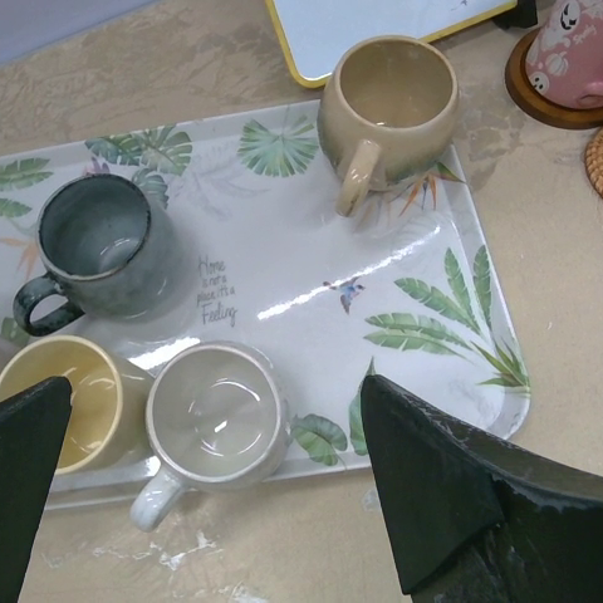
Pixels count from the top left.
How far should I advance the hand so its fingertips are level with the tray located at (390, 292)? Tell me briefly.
0.183 meters in the pointing direction.
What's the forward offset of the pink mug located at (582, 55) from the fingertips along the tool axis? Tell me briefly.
Estimated 0.304 meters.
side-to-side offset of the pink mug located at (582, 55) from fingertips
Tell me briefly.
0.269 meters to the right or so.
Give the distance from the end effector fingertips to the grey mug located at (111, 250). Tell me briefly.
0.280 meters away.
